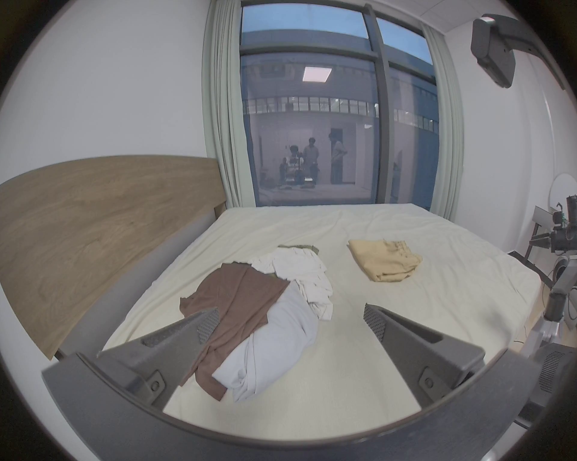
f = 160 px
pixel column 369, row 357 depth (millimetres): 247
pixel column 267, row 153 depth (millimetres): 1289
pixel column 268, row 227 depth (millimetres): 817
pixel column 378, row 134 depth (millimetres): 1146
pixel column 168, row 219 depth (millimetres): 618
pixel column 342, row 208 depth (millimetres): 1006
